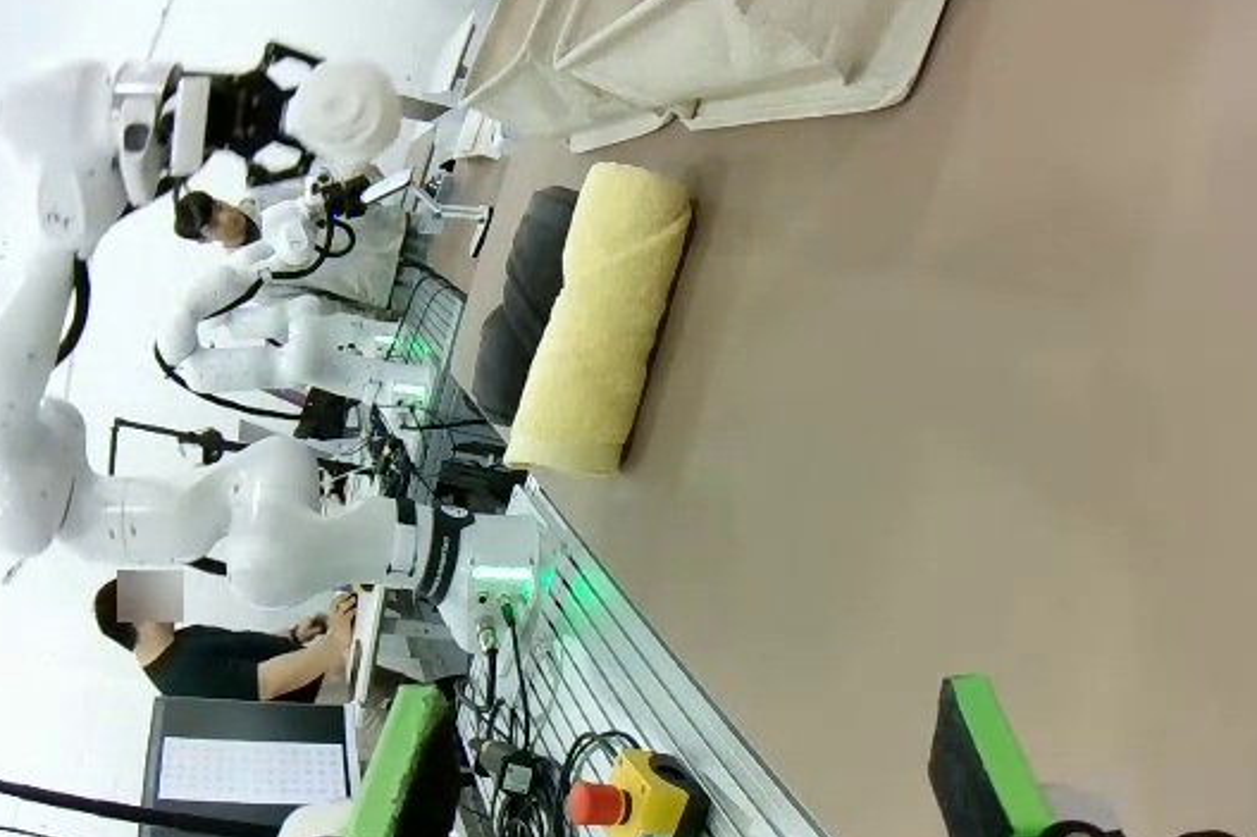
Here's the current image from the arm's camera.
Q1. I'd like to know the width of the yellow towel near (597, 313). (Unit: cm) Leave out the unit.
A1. 7.1

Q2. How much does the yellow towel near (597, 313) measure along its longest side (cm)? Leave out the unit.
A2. 20.8

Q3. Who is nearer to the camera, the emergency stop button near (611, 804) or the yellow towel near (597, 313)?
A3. yellow towel

